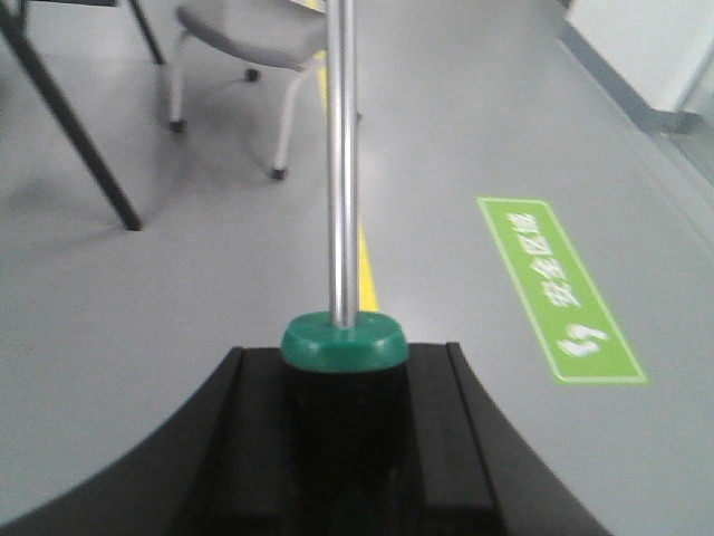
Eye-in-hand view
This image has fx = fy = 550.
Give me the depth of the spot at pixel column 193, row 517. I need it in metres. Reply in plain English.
Looking through the camera, the spot at pixel column 193, row 517 is about 0.07 m away.
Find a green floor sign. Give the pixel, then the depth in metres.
column 558, row 290, 1.68 m
